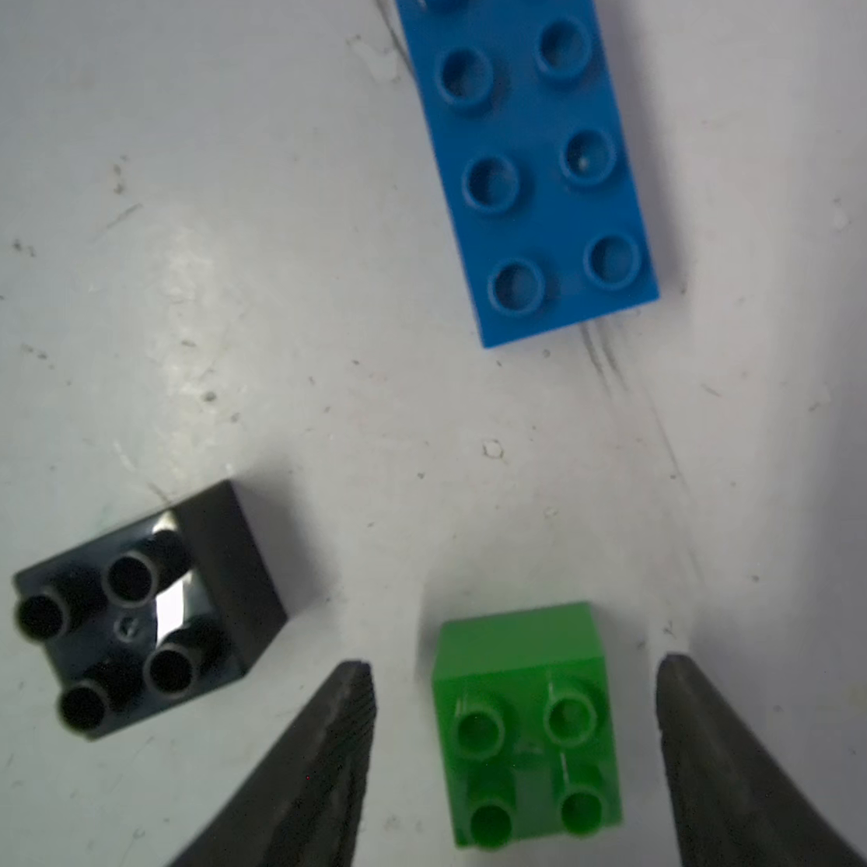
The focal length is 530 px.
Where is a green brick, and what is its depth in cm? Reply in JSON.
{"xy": [520, 667], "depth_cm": 9.7}
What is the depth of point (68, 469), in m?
0.109
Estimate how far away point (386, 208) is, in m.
0.106
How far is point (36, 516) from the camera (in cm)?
11.0
